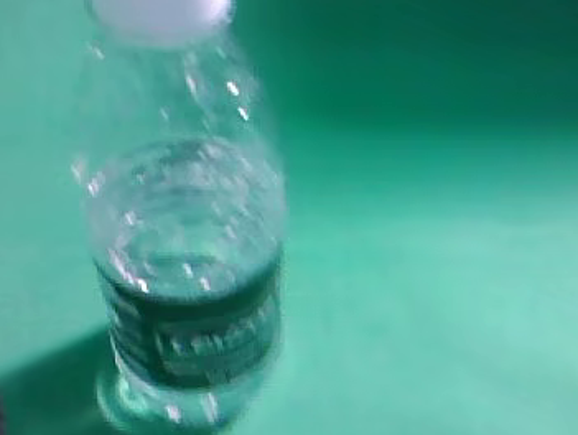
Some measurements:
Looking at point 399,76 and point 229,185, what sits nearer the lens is point 229,185.
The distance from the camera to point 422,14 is 45.9cm.
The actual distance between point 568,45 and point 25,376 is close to 32.5cm.
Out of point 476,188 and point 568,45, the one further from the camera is point 568,45.
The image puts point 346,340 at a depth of 31.6cm.
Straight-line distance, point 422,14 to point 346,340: 22.2cm.
